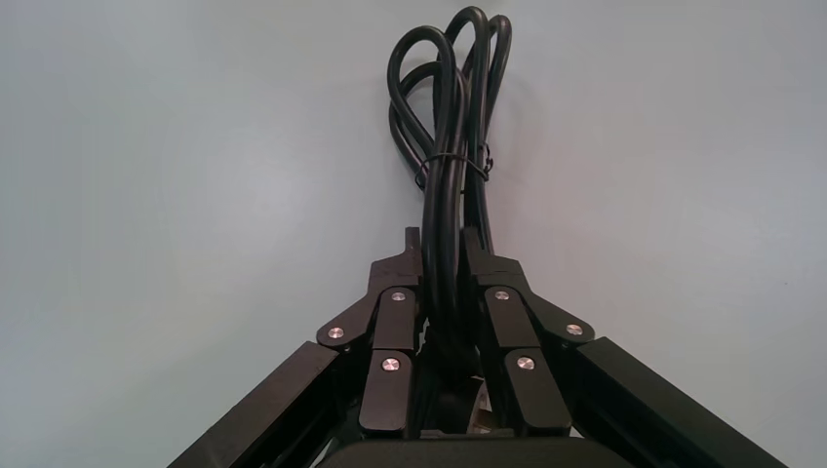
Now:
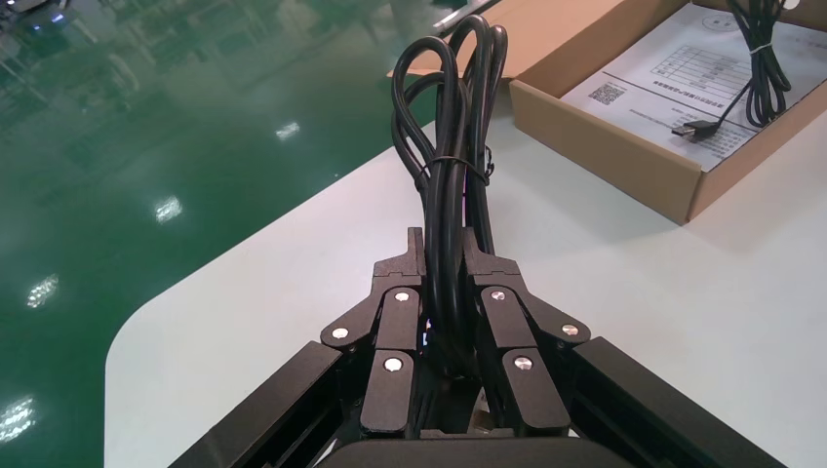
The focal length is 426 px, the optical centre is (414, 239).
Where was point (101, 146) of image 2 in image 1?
out of view
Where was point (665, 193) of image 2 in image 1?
out of view
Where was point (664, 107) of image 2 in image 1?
out of view
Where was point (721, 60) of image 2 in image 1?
out of view
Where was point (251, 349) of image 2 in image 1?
out of view
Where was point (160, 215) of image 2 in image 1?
out of view
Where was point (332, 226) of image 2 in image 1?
out of view
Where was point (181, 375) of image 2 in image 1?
out of view
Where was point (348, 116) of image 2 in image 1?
out of view
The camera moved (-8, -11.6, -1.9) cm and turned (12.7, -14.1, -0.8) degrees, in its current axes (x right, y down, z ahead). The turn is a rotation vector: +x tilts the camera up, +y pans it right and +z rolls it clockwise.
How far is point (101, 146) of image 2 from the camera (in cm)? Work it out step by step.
Match in image 1: out of view, so can't triangulate
Estimated depth ≈ 73.3 cm
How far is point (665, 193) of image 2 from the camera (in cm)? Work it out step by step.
Match in image 1: out of view, so can't triangulate
Estimated depth ≈ 28.3 cm
